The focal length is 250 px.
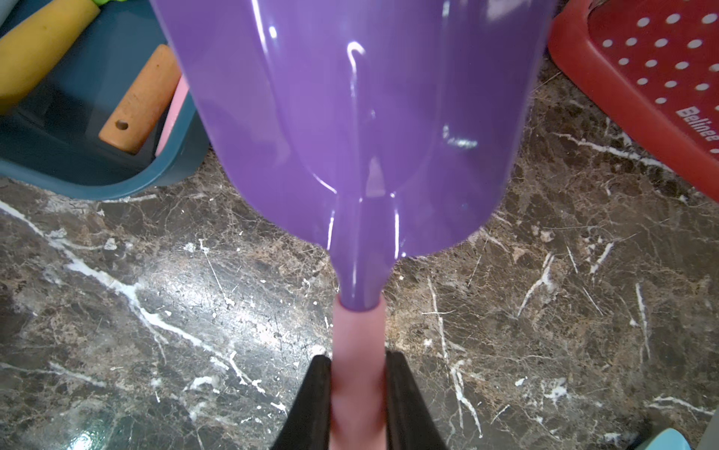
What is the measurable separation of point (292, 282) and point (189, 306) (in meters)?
0.092

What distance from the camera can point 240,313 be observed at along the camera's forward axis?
231mm

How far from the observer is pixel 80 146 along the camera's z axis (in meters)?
0.202

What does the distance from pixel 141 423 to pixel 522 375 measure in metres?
0.376

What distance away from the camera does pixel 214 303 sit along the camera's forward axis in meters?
0.228

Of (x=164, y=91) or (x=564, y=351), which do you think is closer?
(x=164, y=91)

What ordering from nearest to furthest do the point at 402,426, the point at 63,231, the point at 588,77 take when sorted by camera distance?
the point at 402,426 < the point at 63,231 < the point at 588,77

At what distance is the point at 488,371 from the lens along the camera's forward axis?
265 mm

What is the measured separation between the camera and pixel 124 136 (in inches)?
6.97

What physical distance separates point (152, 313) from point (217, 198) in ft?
0.365

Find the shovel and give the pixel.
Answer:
[350, 117]

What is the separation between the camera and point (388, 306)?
24.7 centimetres

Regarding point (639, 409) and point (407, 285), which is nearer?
point (407, 285)

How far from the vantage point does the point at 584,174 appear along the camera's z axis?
0.869 feet

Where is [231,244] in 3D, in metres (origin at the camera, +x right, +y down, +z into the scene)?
(-0.114, 0.017, 0.226)

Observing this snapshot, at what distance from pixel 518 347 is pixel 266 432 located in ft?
0.879

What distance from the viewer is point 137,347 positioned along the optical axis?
223 millimetres

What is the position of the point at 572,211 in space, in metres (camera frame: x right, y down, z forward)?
(0.226, -0.012, 0.266)
